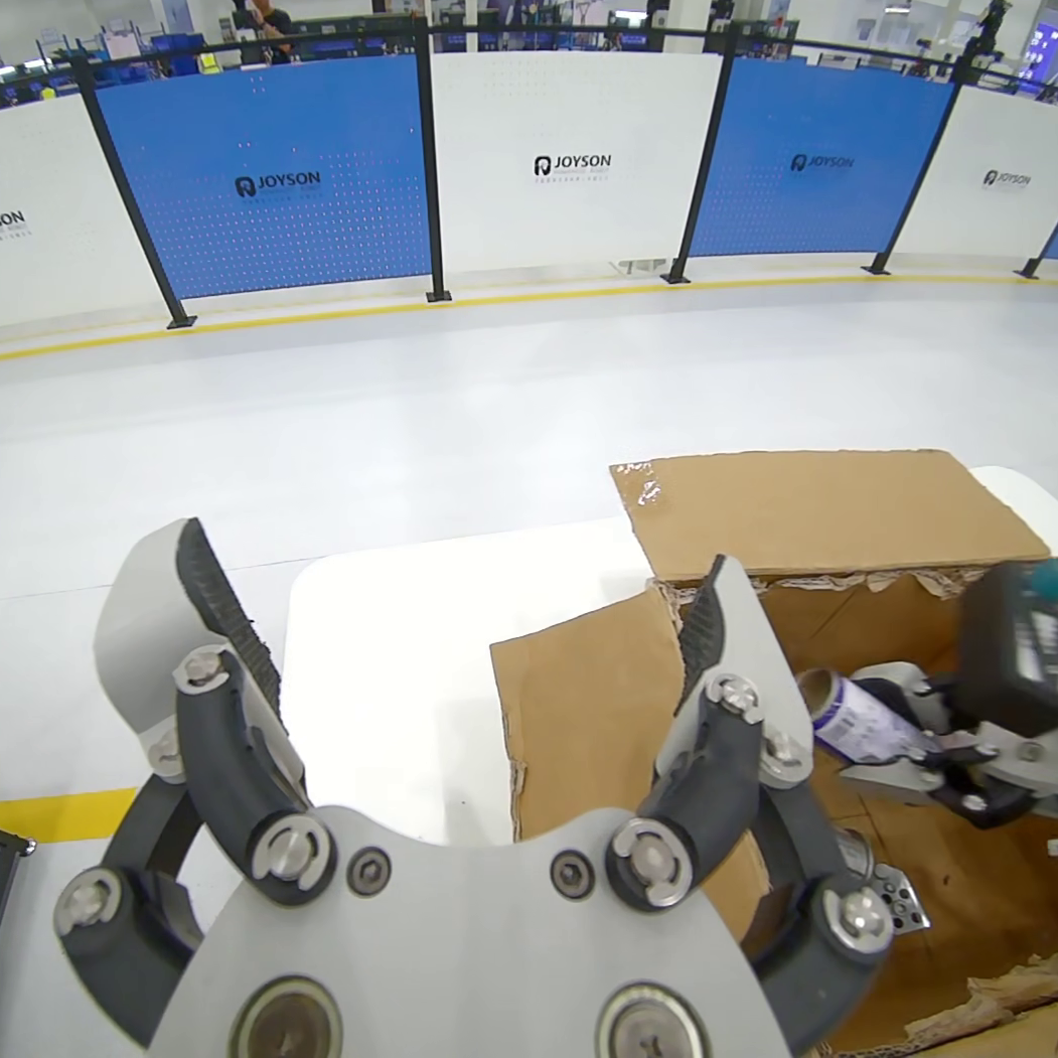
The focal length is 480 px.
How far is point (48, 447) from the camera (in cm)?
185.8
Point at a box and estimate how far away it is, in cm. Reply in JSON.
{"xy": [862, 550], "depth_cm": 31.9}
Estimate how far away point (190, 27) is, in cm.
321.8
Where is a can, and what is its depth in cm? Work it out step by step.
Location: (853, 724)
Edge pixels: (835, 753), (876, 698)
Span in pixels = sqrt((876 - 835)**2 + (753 - 698)**2) = 69 px
Actual span ~ 4.1 cm
Distance = focal length * actual span / span in pixels = 480 * 4.1 / 69 = 28.5 cm
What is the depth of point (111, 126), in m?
1.955
